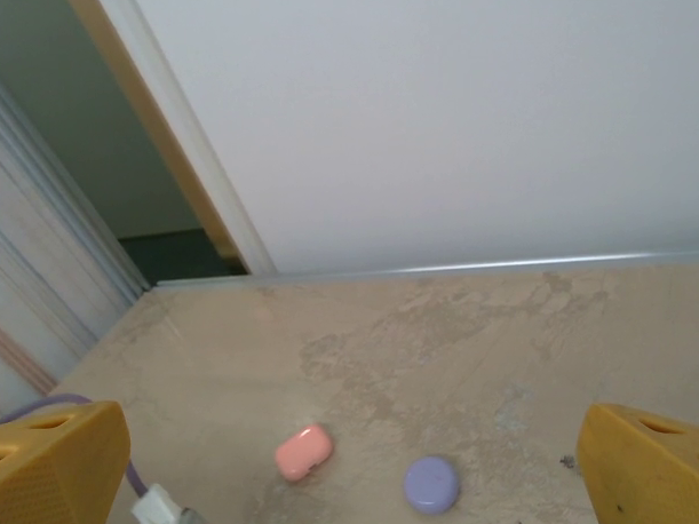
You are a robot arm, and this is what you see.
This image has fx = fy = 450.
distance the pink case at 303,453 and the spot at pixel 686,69 0.58 metres.
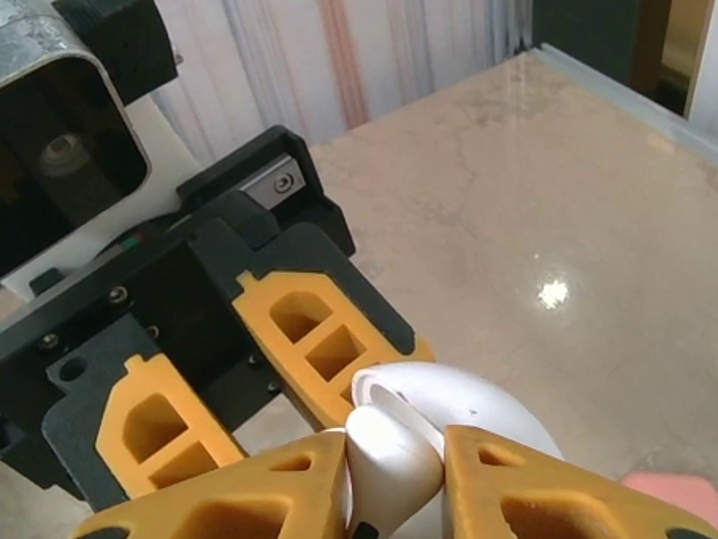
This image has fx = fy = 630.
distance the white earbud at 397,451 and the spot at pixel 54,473 0.11 metres.
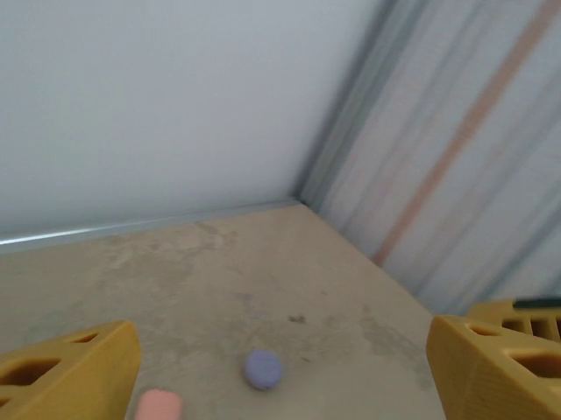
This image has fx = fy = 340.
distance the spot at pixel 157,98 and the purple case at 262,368 0.45 metres.
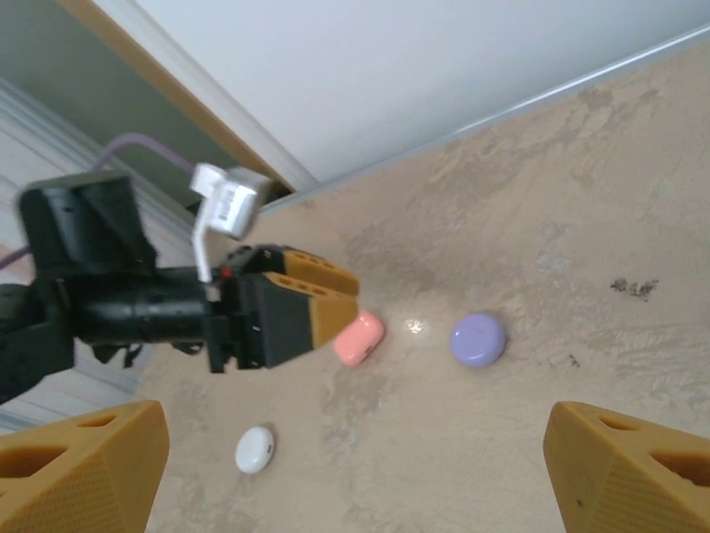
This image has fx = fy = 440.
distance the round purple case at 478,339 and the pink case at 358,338 0.14 metres.
